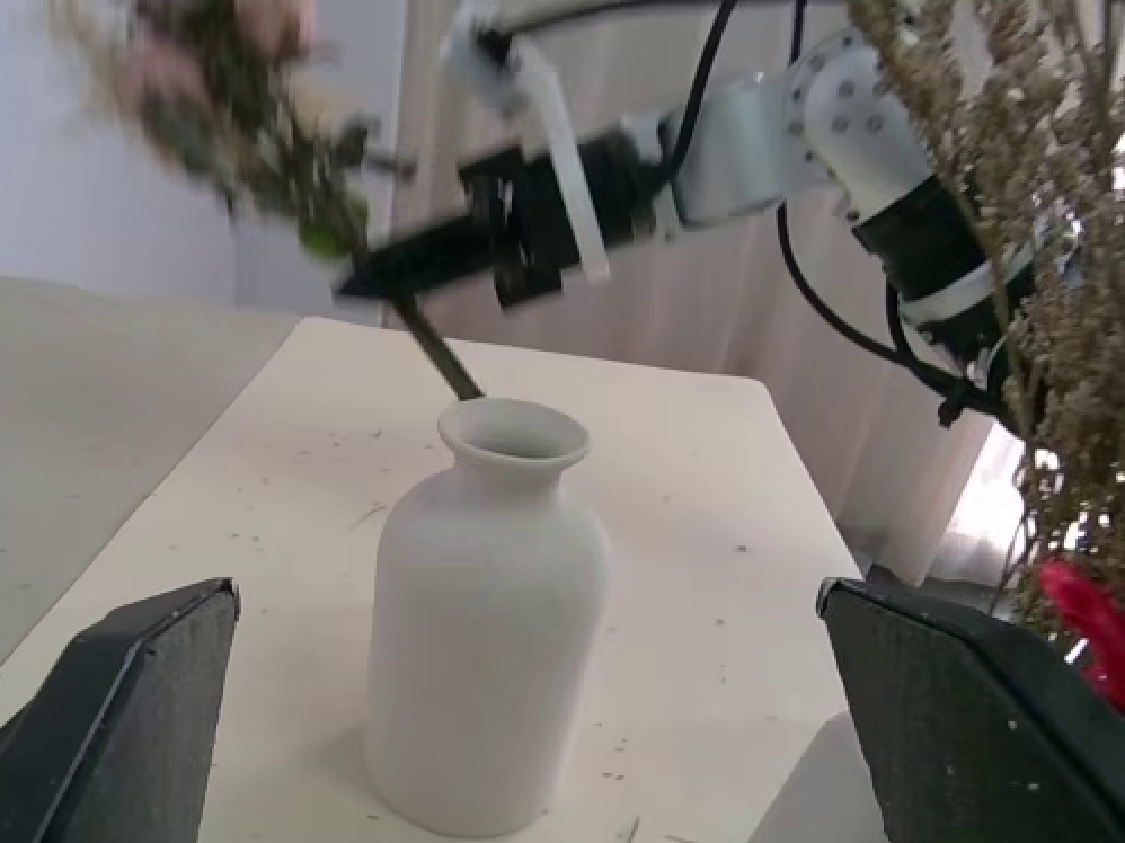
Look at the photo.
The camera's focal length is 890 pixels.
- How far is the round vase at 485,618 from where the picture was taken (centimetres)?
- 25.8 centimetres.
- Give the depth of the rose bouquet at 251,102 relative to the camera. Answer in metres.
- 0.328 metres.
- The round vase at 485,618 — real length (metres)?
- 0.148 metres.
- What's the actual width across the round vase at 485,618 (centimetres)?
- 6.9 centimetres.
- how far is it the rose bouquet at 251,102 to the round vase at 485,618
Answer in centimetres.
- 21.8 centimetres.
